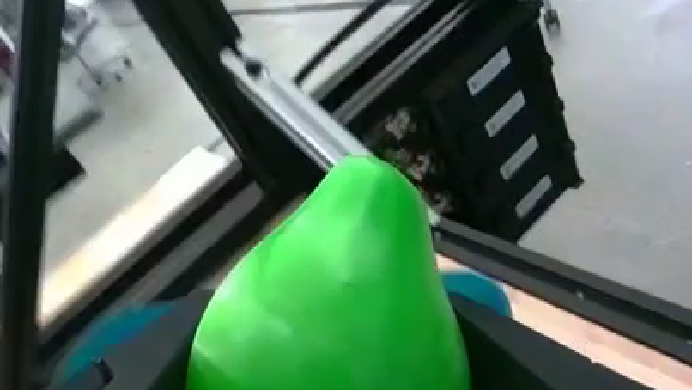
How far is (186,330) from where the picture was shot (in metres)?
0.083

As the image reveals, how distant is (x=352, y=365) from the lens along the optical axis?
0.264ft

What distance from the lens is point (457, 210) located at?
1.553ft

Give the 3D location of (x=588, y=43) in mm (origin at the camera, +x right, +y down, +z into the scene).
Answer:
(770, -486, 1920)

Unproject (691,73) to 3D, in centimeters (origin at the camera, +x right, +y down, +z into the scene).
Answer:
(89.7, -31.8, 159.2)

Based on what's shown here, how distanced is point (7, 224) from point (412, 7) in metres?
0.353

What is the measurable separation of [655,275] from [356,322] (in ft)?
4.173

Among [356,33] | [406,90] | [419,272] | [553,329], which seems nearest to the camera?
[419,272]

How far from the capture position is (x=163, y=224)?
382 millimetres

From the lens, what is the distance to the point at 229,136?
0.344m

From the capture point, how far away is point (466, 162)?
1.474 feet

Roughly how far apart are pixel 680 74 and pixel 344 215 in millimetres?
1776

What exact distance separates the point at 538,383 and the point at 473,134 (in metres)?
0.384

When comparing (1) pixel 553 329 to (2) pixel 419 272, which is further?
(1) pixel 553 329

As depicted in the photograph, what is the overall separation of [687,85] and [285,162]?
5.037 feet

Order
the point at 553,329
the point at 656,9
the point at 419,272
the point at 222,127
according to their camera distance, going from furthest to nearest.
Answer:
the point at 656,9
the point at 222,127
the point at 553,329
the point at 419,272

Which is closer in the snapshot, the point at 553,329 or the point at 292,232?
the point at 292,232

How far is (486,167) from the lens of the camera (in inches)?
18.34

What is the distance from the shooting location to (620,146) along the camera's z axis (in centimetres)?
149.6

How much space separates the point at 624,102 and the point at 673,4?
496mm

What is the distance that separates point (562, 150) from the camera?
1.688ft

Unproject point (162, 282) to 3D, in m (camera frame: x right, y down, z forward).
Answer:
(-0.118, 0.056, 0.342)

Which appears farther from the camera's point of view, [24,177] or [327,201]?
[24,177]
